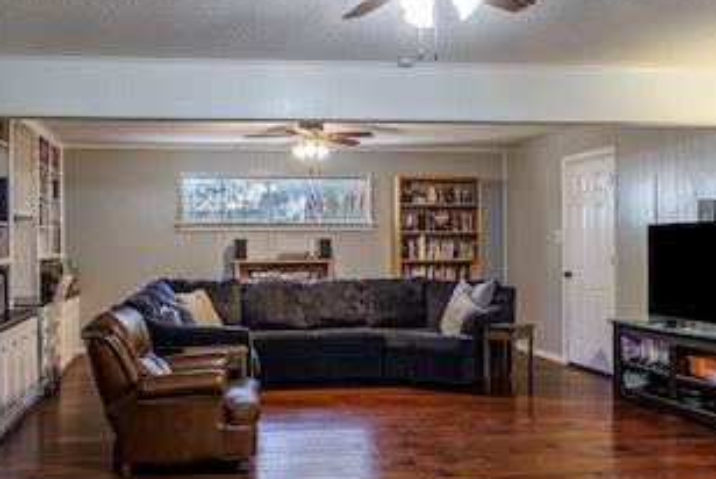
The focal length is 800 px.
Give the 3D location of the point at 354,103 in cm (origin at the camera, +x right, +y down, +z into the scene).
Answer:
(-4, -85, 509)

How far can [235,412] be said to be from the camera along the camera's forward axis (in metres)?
4.16

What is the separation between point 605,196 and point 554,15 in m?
3.68

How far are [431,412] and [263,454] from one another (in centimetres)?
167

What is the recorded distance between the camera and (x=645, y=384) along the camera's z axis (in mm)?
6252

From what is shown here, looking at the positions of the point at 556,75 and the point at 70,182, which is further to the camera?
the point at 70,182

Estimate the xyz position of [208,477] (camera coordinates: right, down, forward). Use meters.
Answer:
(-0.79, 1.25, 4.09)

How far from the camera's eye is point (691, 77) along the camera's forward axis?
5.59 m

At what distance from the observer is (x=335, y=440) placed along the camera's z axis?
4.93 m

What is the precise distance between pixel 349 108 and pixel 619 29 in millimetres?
1571

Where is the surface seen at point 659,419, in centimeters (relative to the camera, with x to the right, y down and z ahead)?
(201, 123, 574)

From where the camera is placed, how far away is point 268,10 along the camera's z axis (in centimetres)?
388

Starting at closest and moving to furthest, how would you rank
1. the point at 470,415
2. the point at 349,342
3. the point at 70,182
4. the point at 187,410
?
the point at 187,410 < the point at 470,415 < the point at 349,342 < the point at 70,182

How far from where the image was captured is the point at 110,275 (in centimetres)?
878

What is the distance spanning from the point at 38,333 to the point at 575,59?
4.31 m

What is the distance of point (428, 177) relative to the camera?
9.58m

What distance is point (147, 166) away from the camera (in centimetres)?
888

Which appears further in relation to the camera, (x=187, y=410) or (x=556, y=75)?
(x=556, y=75)

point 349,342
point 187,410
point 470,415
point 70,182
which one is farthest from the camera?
point 70,182

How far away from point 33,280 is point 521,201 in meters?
5.40

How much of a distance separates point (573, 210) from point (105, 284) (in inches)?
198

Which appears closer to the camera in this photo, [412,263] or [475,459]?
[475,459]

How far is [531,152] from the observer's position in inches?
360
